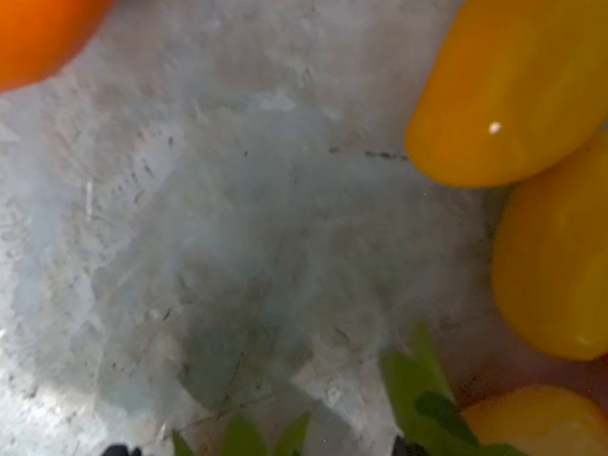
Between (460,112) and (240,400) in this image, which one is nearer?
(460,112)

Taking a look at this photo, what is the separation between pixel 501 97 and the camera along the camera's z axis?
8.4 cm

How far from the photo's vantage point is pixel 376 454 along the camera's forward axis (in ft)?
0.427

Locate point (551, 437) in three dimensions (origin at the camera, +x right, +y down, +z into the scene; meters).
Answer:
(0.040, 0.031, 0.108)

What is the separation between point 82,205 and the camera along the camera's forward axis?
91 mm

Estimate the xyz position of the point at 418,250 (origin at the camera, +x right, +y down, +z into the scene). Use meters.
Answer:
(0.021, 0.003, 0.113)

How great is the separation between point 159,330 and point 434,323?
53 mm

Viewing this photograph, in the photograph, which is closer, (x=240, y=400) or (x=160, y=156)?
(x=160, y=156)

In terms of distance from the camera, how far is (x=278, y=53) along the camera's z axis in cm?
9.1

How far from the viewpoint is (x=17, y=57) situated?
0.189ft

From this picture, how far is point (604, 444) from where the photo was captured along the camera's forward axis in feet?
0.363

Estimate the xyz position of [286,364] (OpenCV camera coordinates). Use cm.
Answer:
(-0.4, 2.3, 11.5)

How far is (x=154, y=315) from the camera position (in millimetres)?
103

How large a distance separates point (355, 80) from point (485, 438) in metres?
0.061

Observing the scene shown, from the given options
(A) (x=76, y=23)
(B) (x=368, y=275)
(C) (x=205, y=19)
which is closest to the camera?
(A) (x=76, y=23)

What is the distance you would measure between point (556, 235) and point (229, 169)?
0.174 feet

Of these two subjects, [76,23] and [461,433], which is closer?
[76,23]

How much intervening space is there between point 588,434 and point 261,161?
0.070 m

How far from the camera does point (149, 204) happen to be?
0.095 m

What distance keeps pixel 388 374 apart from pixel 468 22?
63 mm

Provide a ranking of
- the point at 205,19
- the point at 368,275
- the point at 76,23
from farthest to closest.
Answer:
the point at 368,275
the point at 205,19
the point at 76,23

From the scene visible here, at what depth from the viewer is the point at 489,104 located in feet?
0.278
